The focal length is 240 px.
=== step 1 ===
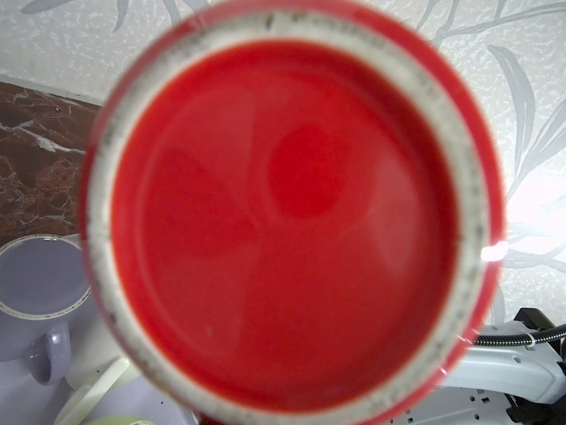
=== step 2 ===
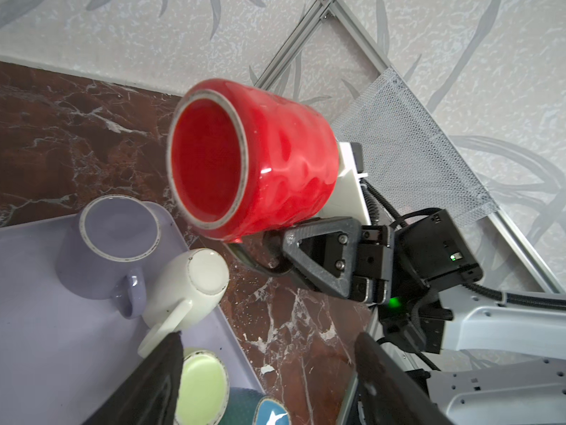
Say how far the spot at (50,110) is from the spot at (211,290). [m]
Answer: 0.347 m
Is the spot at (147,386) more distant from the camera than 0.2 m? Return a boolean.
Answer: False
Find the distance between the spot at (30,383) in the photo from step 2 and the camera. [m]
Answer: 0.201 m
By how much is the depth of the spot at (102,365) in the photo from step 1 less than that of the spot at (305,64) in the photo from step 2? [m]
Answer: 0.485 m
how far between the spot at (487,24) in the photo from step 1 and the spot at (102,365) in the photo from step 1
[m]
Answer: 0.863 m
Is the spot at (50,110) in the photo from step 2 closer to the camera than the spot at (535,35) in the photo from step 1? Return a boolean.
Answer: True
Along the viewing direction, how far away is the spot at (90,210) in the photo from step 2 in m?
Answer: 0.223 m
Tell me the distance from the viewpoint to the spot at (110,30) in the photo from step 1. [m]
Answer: 0.397 m
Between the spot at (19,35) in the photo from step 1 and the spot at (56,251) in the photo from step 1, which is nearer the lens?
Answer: The spot at (56,251) in the photo from step 1
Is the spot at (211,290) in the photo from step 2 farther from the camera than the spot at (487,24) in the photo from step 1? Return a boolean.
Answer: False
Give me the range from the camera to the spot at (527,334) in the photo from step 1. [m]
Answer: 0.283 m
